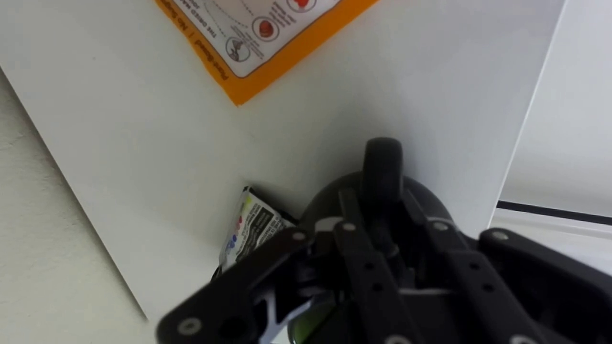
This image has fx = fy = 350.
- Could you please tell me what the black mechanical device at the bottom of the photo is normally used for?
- Gripping and picking up objects
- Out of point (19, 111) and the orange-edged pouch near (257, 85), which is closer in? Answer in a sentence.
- The orange-edged pouch near (257, 85) sits closer.
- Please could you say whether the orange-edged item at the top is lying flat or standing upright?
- Lying flat
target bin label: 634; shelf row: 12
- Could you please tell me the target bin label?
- 634
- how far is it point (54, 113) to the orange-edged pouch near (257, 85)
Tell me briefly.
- Roughly 17.0 cm.
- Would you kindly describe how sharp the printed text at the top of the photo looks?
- The printed text looks soft and slightly blurry, so the small words are hard to read.
